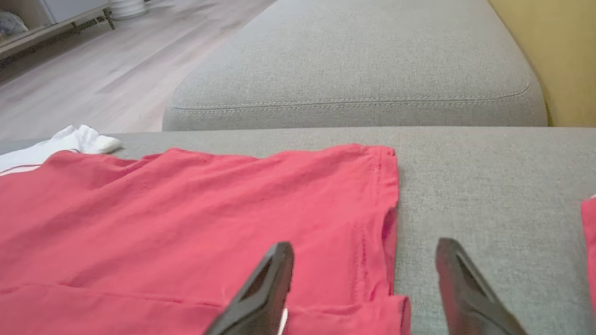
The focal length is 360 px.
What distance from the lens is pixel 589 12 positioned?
38.5 centimetres

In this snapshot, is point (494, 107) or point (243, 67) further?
point (243, 67)

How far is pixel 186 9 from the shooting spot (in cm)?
330.2

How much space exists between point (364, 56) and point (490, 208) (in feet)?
1.249

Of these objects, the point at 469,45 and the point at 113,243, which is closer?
the point at 113,243

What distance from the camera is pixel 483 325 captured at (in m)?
0.065

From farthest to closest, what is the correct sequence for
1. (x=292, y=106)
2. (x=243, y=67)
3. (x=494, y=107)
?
1. (x=243, y=67)
2. (x=292, y=106)
3. (x=494, y=107)

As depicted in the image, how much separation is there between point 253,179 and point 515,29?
2.141 feet

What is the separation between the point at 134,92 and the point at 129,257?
1690 millimetres

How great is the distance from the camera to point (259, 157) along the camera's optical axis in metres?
0.315

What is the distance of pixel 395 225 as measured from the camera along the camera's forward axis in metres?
0.187

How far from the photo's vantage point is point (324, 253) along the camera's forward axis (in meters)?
0.179

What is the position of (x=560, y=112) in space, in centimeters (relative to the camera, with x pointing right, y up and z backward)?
(34.6, 7.7, -43.6)

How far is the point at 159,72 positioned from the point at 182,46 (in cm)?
43.1

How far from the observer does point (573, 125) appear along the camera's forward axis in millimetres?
411

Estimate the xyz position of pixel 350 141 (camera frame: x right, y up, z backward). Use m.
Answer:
(0.047, 0.023, -0.322)

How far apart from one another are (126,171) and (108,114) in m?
1.449

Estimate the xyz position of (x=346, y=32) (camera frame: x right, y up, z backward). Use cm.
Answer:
(8.1, 21.8, -61.6)

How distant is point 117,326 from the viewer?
0.542 ft

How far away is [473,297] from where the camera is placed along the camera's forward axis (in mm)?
72

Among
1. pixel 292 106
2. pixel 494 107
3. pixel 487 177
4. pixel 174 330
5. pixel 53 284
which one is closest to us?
pixel 174 330

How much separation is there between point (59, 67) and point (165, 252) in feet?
8.404

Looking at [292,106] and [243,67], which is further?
[243,67]
